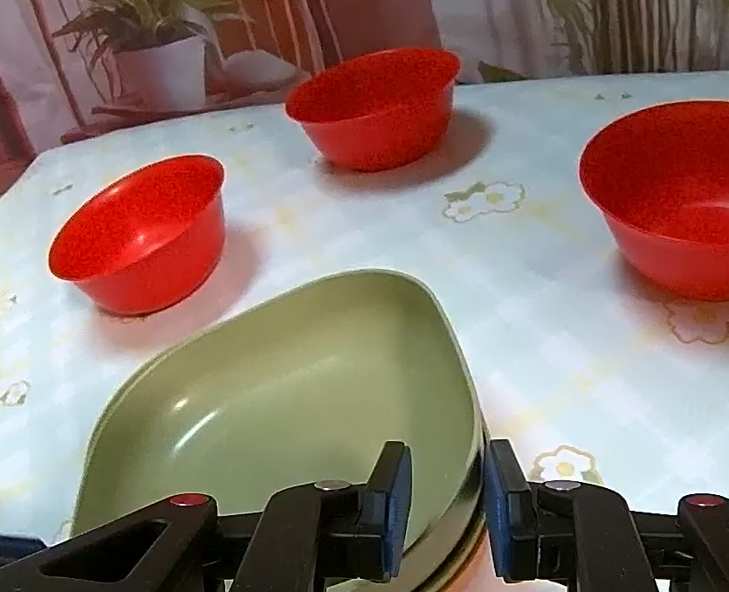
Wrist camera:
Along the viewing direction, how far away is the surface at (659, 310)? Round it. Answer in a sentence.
The range from the camera to the surface at (659, 310) is 0.26 metres.
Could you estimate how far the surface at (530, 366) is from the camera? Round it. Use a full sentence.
The distance between the camera and the surface at (530, 366) comes out to 0.26 metres.
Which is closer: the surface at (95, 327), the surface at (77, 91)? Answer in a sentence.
Of the surface at (95, 327) and the surface at (77, 91), nearest the camera position is the surface at (95, 327).
